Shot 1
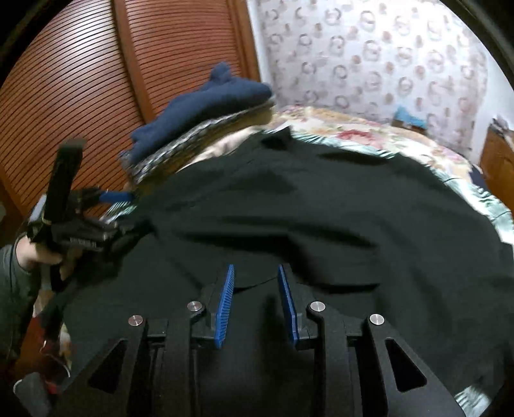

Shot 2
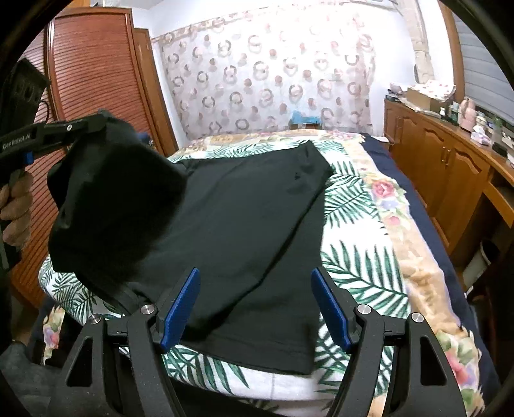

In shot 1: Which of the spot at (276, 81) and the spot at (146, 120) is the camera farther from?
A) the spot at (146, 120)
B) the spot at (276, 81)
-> B
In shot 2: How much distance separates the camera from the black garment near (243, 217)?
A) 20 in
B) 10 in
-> B
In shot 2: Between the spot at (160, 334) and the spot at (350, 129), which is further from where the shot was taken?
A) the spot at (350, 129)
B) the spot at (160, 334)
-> A
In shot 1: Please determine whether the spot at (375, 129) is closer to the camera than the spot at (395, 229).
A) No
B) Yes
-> A
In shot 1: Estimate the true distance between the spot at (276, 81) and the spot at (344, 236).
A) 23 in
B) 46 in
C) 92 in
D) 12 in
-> C
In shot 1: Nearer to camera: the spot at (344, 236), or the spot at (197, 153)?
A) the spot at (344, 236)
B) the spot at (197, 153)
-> A
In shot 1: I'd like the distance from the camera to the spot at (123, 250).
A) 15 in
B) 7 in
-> B
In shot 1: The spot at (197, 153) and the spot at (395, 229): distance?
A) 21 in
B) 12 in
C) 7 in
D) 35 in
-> B
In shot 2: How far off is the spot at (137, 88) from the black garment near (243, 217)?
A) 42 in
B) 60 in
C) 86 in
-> B
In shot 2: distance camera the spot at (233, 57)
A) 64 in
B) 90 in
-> A
